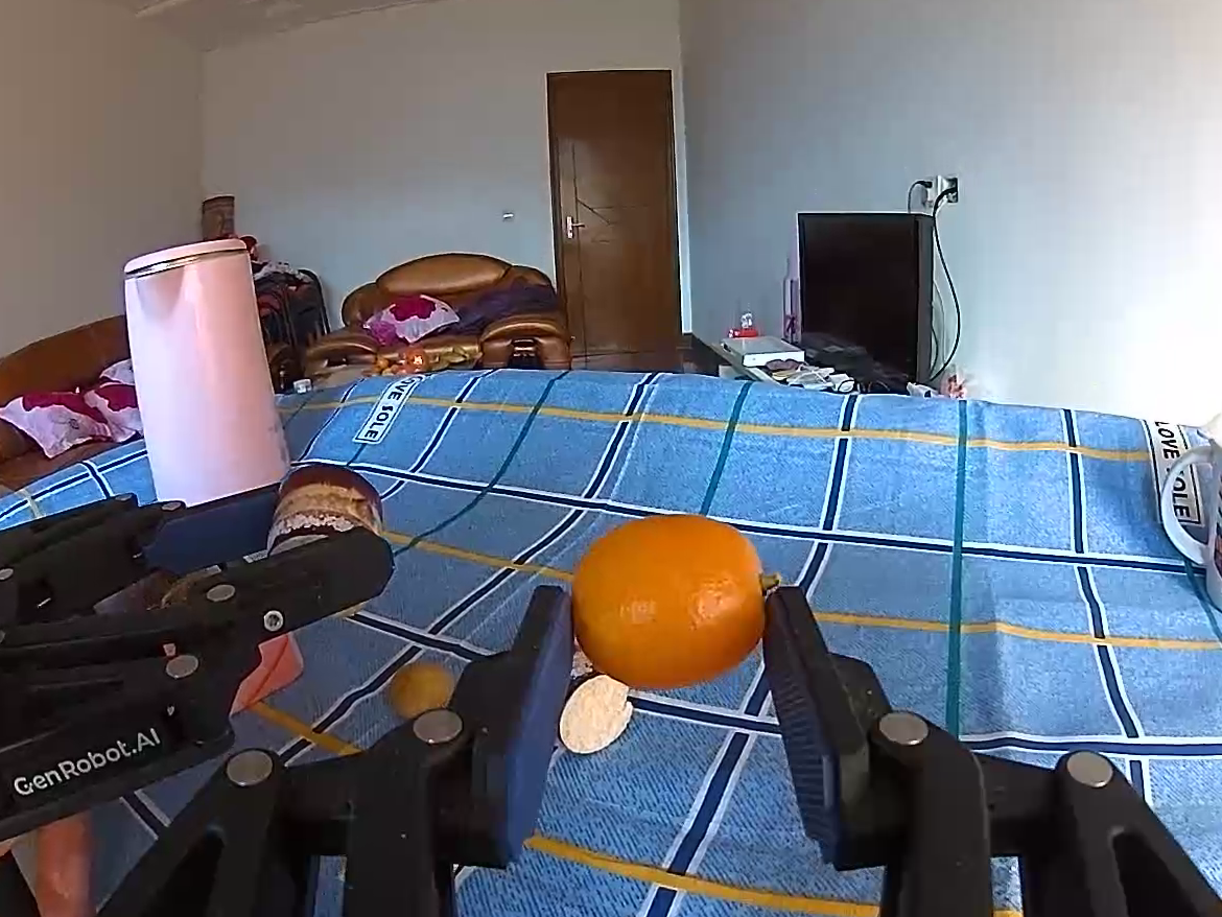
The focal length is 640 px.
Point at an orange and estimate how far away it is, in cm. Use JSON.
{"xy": [670, 600], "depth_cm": 11.2}
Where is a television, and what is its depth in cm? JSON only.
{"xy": [866, 289], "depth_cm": 174.3}
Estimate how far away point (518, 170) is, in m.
4.035
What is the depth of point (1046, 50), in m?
1.027
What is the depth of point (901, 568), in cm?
32.4
